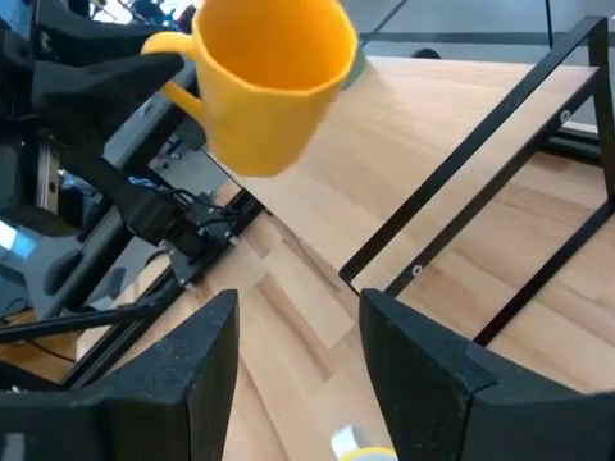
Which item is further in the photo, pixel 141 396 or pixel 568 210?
pixel 568 210

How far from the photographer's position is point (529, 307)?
0.355 meters

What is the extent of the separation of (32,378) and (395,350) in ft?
2.509

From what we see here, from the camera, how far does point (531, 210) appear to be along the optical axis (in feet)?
1.341

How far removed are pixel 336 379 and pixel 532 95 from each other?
0.976ft

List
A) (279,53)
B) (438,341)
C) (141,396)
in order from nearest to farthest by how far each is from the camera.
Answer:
(141,396) < (438,341) < (279,53)

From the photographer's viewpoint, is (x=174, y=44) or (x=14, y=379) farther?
(x=14, y=379)

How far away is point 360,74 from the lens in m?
0.450

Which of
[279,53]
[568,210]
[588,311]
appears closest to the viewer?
[279,53]

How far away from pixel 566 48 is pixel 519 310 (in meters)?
0.204

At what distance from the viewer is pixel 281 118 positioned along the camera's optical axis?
0.226m

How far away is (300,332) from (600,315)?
281 millimetres

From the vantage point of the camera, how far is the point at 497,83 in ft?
1.017

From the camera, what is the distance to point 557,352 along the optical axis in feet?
1.066

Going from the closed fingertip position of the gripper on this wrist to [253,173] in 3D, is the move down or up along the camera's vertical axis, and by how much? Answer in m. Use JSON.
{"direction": "up", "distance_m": 0.058}

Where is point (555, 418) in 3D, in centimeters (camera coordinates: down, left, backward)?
(2.0, -2.6, -4.7)

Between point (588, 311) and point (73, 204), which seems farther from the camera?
point (588, 311)

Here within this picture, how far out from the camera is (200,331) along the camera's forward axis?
0.077m

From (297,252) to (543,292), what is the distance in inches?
11.85

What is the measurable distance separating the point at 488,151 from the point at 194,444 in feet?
0.871

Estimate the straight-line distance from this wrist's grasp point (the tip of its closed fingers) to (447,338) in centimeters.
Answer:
4.1

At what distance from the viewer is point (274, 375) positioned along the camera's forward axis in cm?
46.7

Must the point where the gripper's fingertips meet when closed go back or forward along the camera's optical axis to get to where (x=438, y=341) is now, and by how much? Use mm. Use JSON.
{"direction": "back", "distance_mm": 33}

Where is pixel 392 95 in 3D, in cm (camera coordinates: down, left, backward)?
(-12.3, -7.6, -38.7)

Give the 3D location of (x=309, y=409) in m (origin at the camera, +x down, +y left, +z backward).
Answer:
(0.180, -0.001, -0.417)

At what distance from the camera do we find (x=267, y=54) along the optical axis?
0.866 feet

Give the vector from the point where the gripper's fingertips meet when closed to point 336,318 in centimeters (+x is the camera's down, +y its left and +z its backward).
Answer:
(7.8, -3.1, -35.6)
